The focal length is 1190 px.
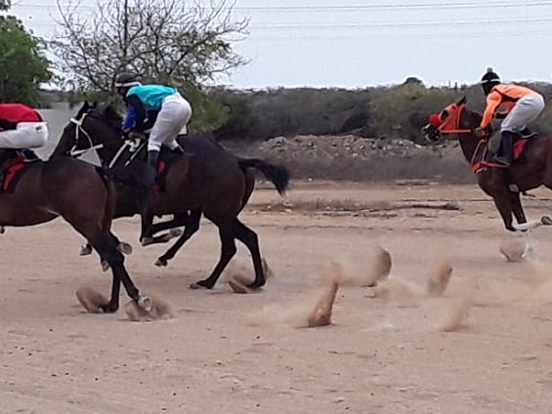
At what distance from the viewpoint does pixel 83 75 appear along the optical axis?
46594 mm

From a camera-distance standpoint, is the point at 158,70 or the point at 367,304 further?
the point at 158,70

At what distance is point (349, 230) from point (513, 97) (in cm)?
516

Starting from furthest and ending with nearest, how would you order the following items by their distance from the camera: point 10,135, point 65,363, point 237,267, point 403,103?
point 403,103 → point 237,267 → point 10,135 → point 65,363

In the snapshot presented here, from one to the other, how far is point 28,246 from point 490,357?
34.8ft

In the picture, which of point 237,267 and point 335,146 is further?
point 335,146

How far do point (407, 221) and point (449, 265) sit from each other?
9687mm

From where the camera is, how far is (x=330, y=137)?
2121 inches

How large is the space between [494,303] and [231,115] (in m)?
47.6

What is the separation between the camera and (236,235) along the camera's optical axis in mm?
13130

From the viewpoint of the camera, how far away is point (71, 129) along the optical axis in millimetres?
12568

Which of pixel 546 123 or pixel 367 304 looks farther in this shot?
pixel 546 123

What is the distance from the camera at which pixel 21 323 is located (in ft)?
34.9

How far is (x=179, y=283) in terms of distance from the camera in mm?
13532

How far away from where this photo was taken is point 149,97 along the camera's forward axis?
12.8 m

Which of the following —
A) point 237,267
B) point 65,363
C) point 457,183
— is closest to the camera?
point 65,363

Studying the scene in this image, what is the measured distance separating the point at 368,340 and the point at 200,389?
2056 millimetres

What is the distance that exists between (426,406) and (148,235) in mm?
6761

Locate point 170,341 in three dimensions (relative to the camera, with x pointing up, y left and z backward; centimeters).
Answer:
(-108, 85, -956)

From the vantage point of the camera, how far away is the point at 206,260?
15831 mm

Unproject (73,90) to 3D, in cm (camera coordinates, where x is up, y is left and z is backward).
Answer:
(455, 788, -4637)

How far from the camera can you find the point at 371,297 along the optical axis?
12.0 metres

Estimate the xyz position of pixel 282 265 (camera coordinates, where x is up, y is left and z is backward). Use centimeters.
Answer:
(-74, -9, -1517)
